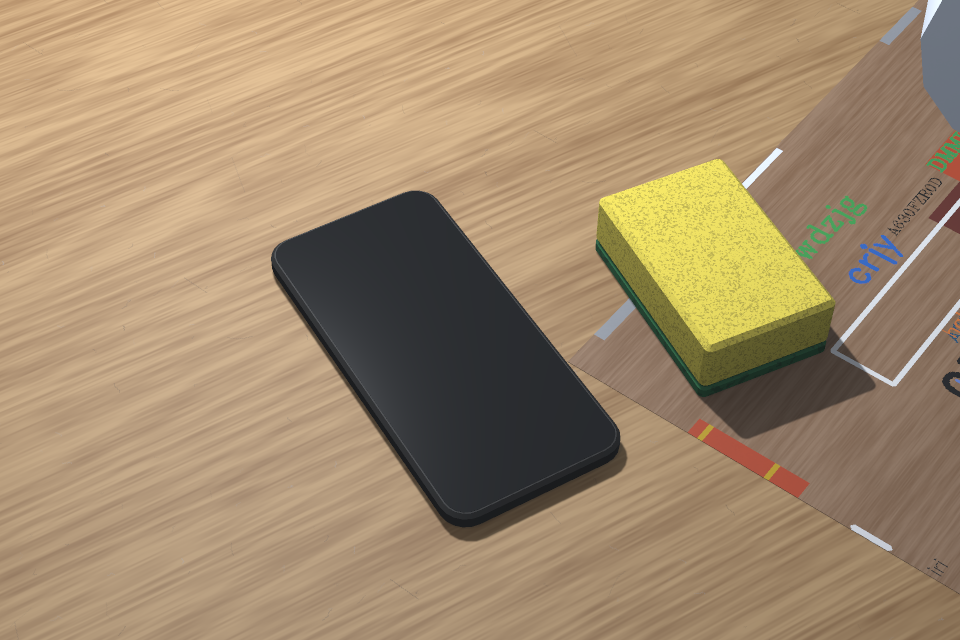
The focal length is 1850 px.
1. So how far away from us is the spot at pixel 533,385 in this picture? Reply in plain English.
The z-distance from the camera to the spot at pixel 533,385 is 70.0 cm.
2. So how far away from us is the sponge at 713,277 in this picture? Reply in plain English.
The z-distance from the camera to the sponge at 713,277 is 70.8 cm.
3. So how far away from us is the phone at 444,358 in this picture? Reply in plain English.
The z-distance from the camera to the phone at 444,358 is 70.9 cm.
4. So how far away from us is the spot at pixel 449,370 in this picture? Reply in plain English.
The z-distance from the camera to the spot at pixel 449,370 is 70.5 cm.
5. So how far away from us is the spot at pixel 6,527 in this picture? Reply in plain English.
The z-distance from the camera to the spot at pixel 6,527 is 66.6 cm.
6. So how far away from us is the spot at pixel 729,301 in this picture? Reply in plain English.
The z-distance from the camera to the spot at pixel 729,301 is 70.0 cm.
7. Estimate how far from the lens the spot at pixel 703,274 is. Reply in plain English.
The range from the camera to the spot at pixel 703,274 is 70.9 cm.
